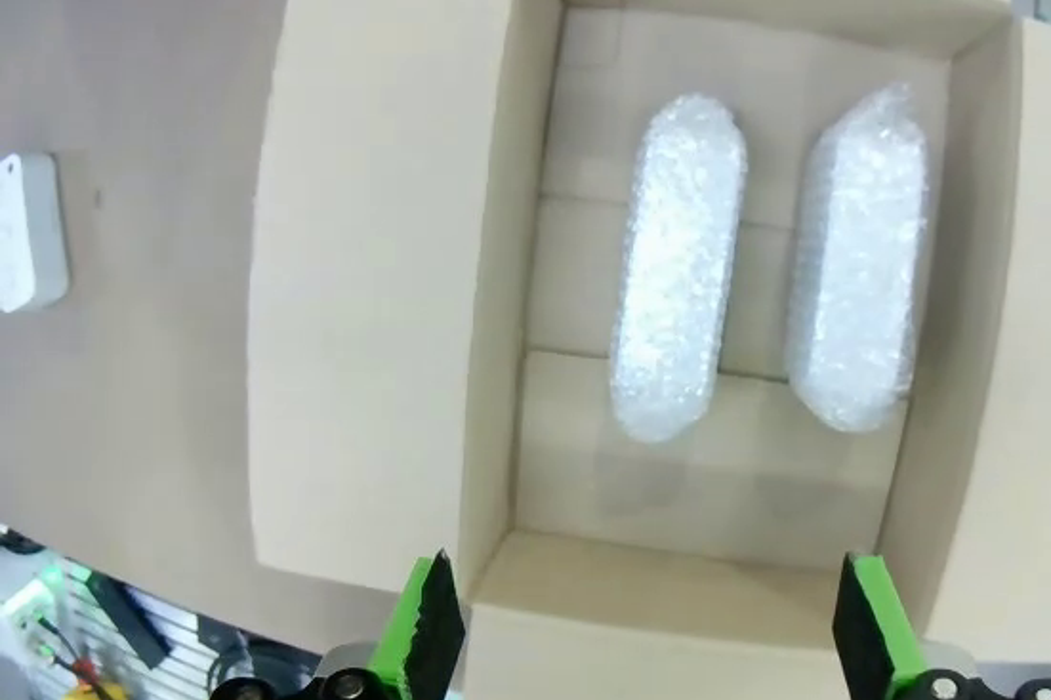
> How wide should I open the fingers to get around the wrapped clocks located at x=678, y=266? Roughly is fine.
about 0.05 m
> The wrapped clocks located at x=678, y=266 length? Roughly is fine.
about 0.18 m
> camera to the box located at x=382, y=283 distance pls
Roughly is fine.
about 0.32 m
